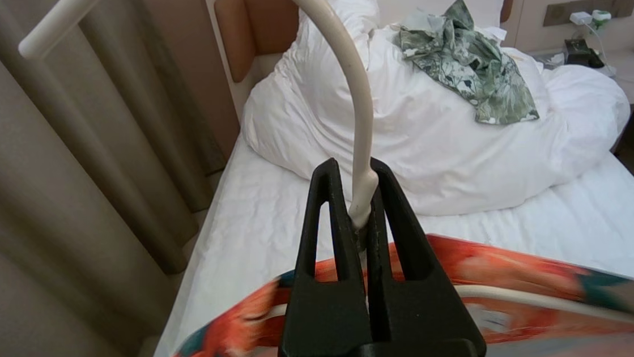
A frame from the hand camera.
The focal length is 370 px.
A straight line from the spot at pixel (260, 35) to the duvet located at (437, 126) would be 1.045 m long.
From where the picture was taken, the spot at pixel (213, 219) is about 1.055 m away.
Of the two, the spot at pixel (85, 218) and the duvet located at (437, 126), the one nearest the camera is the duvet located at (437, 126).
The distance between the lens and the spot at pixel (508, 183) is 0.912 m.
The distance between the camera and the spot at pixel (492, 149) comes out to 0.889 m.
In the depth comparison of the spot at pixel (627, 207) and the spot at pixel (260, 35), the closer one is the spot at pixel (627, 207).
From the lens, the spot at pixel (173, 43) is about 1.794 m away.
